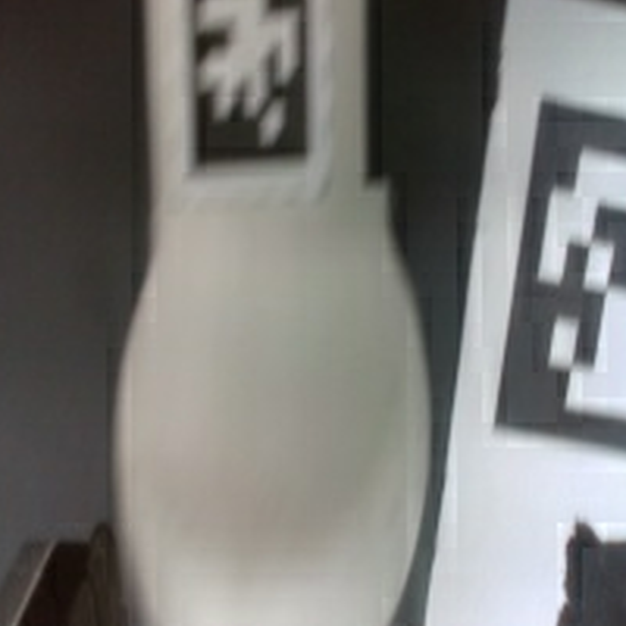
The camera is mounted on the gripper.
From this vantage point, how far off is the spot at (48, 408)? 149 mm.
From this vantage point, how far off is the spot at (505, 73)? 129 mm.
From this vantage point, how far off is the spot at (79, 348)? 146 mm.
From this vantage point, how far off is the spot at (521, 452)? 146 mm.
From this vantage point, how far off is the spot at (408, 23)? 128 mm.
From this vantage point, how far off is the spot at (527, 549)? 152 mm.
